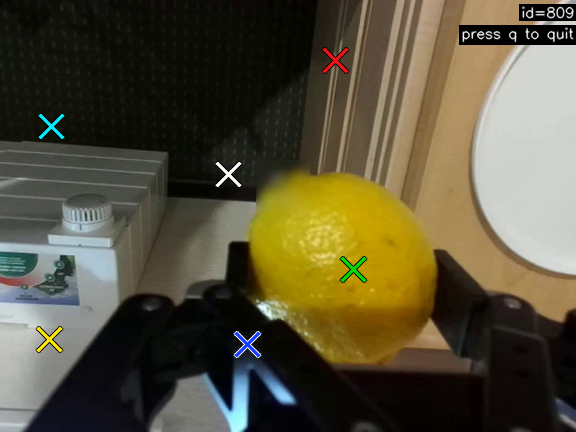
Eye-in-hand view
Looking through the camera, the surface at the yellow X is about 22.0 inches away.
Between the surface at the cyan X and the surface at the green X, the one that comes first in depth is the surface at the green X.
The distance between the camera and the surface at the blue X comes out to 3.6 inches.
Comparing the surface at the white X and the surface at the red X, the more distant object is the surface at the white X.
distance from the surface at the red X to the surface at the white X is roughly 20.0 inches
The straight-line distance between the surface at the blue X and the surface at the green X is 2.0 inches.
